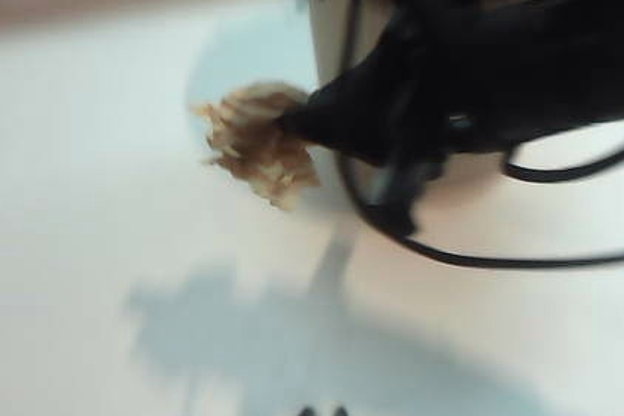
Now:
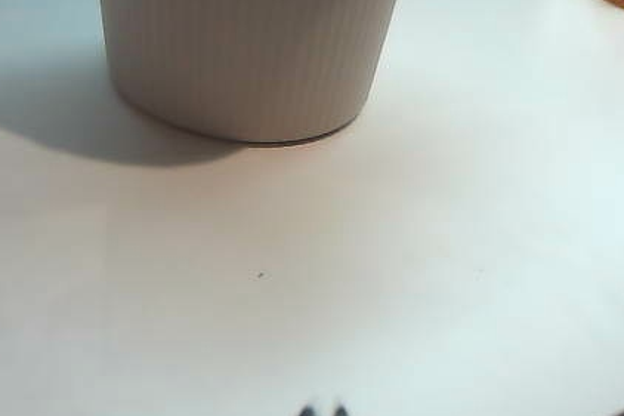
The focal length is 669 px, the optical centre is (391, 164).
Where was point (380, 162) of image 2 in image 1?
[534, 198]
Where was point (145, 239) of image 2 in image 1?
[362, 279]
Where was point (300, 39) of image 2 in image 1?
hidden
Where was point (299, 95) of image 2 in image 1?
[468, 154]
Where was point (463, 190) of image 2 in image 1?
[604, 225]
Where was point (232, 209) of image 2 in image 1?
[420, 250]
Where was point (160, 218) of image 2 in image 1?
[371, 260]
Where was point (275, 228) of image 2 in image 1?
[451, 268]
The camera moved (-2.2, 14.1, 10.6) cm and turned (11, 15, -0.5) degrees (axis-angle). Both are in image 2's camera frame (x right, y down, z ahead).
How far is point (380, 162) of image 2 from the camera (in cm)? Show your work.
In image 1: (534, 198)
Lens distortion: small
Corrected for the turn = (534, 198) rotated by (-11, -15, 0.5) degrees = (357, 329)
Parallax in y = 329 - 162 = 167 px
Pixels from centre = 329 - 164 = 165 px
Depth = (focal length · move down - pixels from centre · move ahead) / parallax = (669 · 14.1 - 165 · 10.6) / 167 = (9432.9 - 1749) / 167 = 7683.9 / 167 = 46.0 cm
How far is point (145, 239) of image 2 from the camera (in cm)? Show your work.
In image 1: (362, 279)
Lens distortion: small
Corrected for the turn = (362, 279) rotated by (-11, -15, 0.5) degrees = (171, 427)
Parallax in y = 427 - 239 = 188 px
Pixels from centre = 427 - 164 = 263 px
Depth = (focal length · move down - pixels from centre · move ahead) / parallax = (669 · 14.1 - 263 · 10.6) / 188 = (9432.9 - 2787.8) / 188 = 6645.1 / 188 = 35.3 cm
